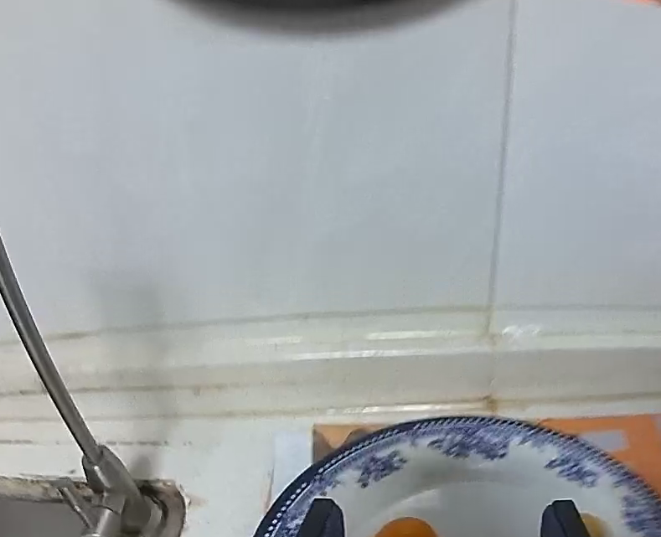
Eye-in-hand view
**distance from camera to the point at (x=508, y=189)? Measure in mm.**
251mm.

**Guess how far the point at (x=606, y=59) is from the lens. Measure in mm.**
211mm.

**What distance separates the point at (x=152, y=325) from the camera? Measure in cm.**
31.2cm.

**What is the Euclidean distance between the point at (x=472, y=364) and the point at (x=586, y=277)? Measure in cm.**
8.4cm.

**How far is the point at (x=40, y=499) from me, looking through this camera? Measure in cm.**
28.7cm.

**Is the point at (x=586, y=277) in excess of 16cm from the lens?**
Yes.

